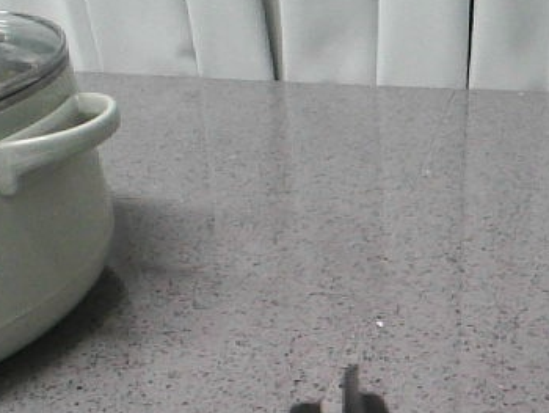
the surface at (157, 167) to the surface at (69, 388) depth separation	245 mm
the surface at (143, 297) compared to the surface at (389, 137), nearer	The surface at (143, 297)
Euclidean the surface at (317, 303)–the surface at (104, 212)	131 mm
